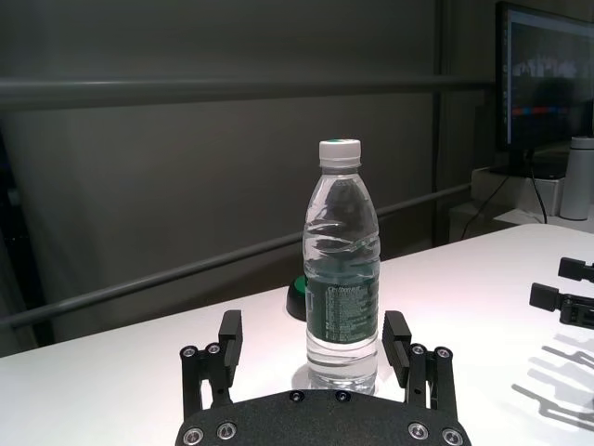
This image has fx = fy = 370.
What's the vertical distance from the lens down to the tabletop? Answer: 9.6 inches.
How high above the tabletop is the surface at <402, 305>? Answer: 0.0 inches.
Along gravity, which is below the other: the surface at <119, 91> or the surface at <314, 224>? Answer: The surface at <314, 224>.
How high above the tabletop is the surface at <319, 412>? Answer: 6.5 inches.
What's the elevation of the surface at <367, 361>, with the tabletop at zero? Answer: 1.3 inches.
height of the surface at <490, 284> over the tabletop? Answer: 0.0 inches.
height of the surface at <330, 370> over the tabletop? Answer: 1.2 inches.
